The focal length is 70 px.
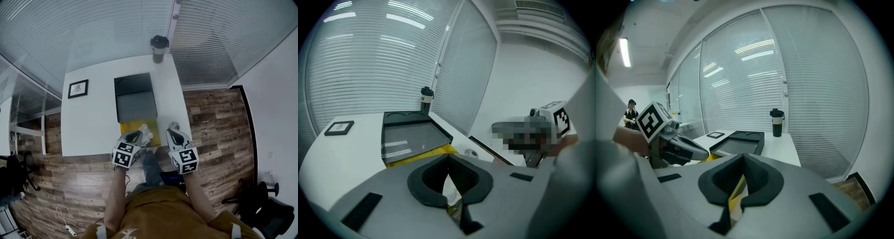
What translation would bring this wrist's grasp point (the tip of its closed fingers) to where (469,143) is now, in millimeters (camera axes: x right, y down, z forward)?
(105, 72, 228)

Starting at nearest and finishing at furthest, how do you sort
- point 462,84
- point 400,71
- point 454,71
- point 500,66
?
point 400,71
point 454,71
point 462,84
point 500,66

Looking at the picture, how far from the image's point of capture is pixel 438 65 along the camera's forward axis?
1.573 feet

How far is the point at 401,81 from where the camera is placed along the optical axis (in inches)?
15.26

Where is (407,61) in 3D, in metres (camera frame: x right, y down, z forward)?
(-0.260, -0.377, 0.347)

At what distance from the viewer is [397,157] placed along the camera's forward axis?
126 millimetres

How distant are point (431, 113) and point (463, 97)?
1.631ft

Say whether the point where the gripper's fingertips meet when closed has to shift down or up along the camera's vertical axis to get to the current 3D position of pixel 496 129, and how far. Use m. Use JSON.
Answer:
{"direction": "up", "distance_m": 0.031}

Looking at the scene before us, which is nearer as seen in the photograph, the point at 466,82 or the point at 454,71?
the point at 454,71

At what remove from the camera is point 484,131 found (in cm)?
129.0

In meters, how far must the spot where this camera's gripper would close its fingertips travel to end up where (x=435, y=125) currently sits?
0.187

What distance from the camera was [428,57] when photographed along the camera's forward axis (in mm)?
412

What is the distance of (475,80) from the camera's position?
2.873 feet

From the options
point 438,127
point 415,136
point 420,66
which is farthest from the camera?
point 420,66

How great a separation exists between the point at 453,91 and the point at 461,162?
2.442 feet

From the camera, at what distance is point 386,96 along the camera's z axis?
365mm

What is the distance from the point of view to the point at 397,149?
145 millimetres

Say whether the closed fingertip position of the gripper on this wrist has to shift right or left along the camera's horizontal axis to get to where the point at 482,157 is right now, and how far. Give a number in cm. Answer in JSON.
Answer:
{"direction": "right", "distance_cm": 14.5}

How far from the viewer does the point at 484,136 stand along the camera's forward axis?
4.255 feet

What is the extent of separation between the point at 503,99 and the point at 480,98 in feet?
1.343

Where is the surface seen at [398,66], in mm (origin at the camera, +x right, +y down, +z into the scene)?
(-308, -332, 331)

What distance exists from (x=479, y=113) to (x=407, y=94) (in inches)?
50.04

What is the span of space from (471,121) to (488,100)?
1.712 feet

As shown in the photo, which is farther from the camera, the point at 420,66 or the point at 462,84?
the point at 462,84

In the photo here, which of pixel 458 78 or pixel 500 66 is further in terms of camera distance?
pixel 500 66

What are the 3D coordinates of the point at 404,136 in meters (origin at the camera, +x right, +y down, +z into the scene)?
(-0.131, 0.052, 0.192)

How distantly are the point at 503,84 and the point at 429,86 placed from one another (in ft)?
4.116
